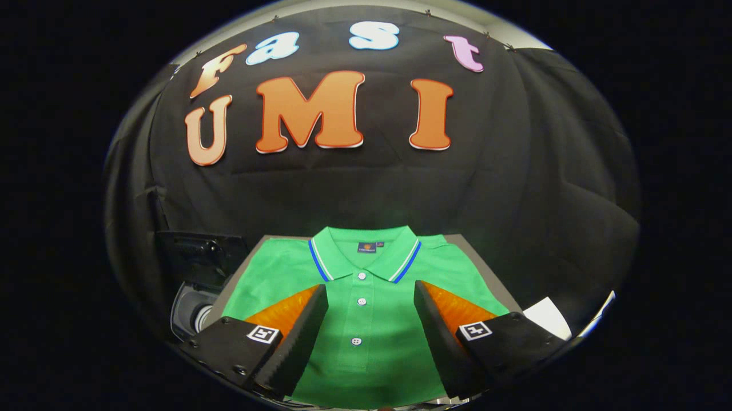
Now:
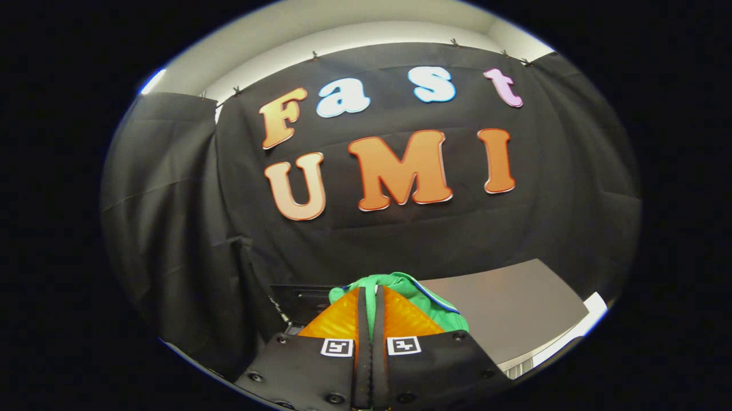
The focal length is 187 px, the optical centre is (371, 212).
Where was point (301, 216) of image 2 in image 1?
[205, 160]
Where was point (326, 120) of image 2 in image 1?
[250, 67]
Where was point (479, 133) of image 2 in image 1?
[413, 82]
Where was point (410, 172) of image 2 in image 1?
[316, 111]
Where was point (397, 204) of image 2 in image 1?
[296, 146]
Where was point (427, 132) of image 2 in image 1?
[345, 73]
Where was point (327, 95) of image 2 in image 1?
[262, 47]
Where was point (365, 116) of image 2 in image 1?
[287, 61]
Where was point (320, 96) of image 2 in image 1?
[256, 48]
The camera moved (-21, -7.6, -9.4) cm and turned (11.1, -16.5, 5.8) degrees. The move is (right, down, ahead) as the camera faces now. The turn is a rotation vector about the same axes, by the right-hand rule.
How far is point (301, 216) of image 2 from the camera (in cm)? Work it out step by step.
In image 1: (205, 160)
Lens distortion: too large to triangulate
Depth by eye ≈ 85.4 cm
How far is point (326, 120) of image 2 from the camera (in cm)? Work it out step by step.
In image 1: (250, 67)
Lens distortion: too large to triangulate
Depth by eye ≈ 72.5 cm
